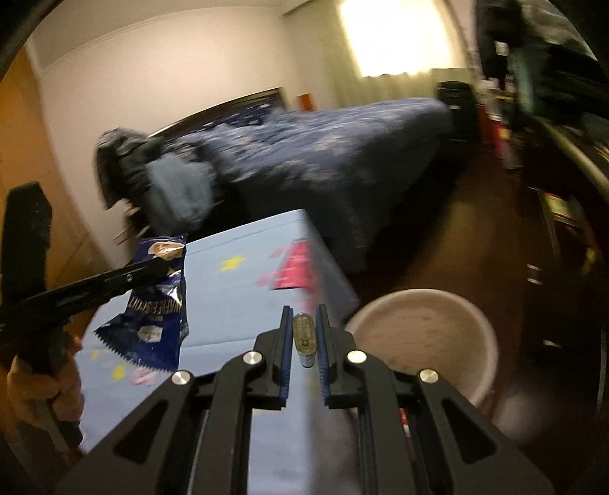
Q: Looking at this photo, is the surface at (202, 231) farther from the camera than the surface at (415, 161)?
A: No
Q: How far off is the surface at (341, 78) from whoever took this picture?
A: Roughly 264.2 cm
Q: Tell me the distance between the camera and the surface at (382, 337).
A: Roughly 38.0 cm
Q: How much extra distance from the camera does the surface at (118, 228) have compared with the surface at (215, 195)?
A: Roughly 75.8 cm
